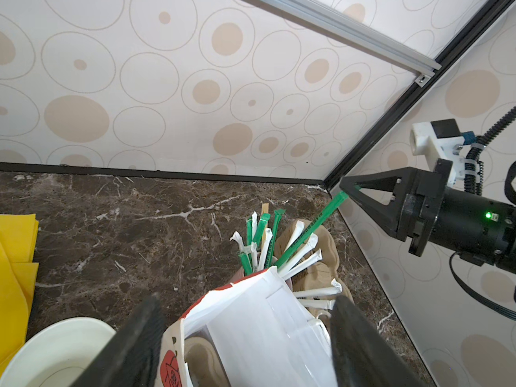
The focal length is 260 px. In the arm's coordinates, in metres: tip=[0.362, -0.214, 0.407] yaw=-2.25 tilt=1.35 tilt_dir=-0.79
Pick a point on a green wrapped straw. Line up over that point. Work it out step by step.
Green wrapped straw: at (311, 229)
Going straight down, the gripper lands: below the image
Gap right in the image ≈ 0.199 m
Gap up in the image ≈ 0.212 m
Image right, in the arm's axes = (cos(yaw), sin(yaw)) = (cos(-2.25), sin(-2.25)) = (-0.628, -0.778)
Image up, in the arm's axes = (-sin(yaw), cos(yaw)) = (0.778, -0.628)
Move = gap right × image right + gap up × image up = 0.199 × (-0.628, -0.778) + 0.212 × (0.778, -0.628) = (0.040, -0.288) m
New position = tip + move = (0.362, -0.214) + (0.040, -0.288) = (0.402, -0.502) m
Distance to move = √(0.040² + (-0.288)²) = 0.291 m
Lined up before the move (within 0.02 m)? 0.291 ≥ 0.02, so no
